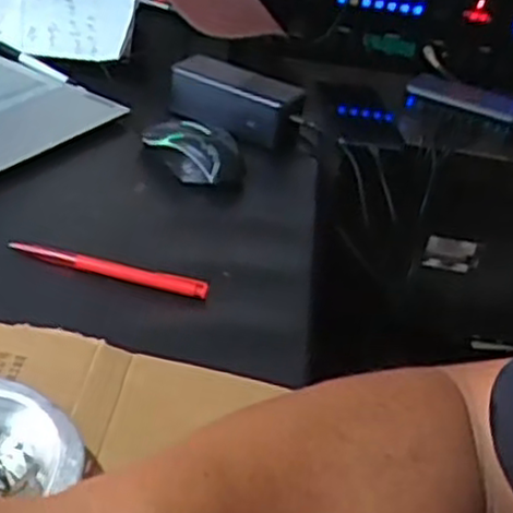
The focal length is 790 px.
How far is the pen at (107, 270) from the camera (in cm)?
55.4
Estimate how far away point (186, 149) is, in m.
0.664
